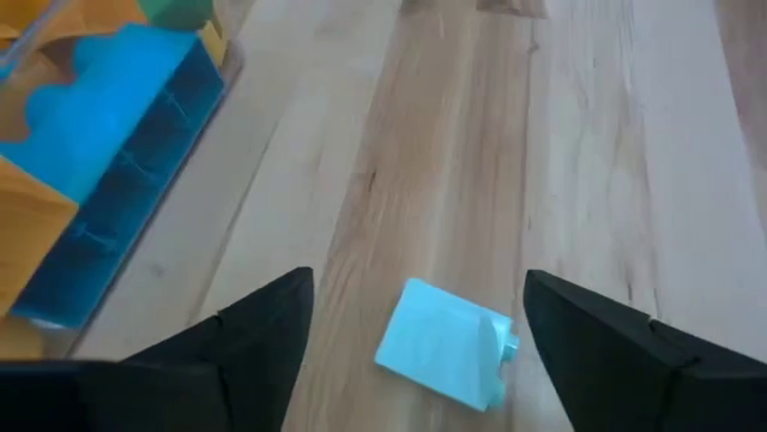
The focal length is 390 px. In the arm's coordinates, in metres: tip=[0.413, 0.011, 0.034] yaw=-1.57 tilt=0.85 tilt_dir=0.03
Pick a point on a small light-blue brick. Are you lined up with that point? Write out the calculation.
Small light-blue brick: at (446, 346)
Where the gripper would land if lowered vertically: (416, 313)
Offset right in the image ≈ 0.010 m
Offset up in the image ≈ -0.011 m
Image right, in the arm's axes = (cos(yaw), sin(yaw)) = (cos(-1.57), sin(-1.57)) = (0.001, -1.000)
Image up, in the arm's axes = (-sin(yaw), cos(yaw)) = (1.000, 0.001)
Move = offset right · image right + offset up · image up = 0.010 · (0.001, -1.000) + (-0.011) · (1.000, 0.001) = (-0.011, -0.010) m
New position = tip + move = (0.413, 0.011) + (-0.011, -0.010) = (0.402, 0.001) m
Distance to move = √((-0.011)² + (-0.010)²) = 0.015 m
Lined up (within 0.02 m)? 0.015 < 0.02, so yes
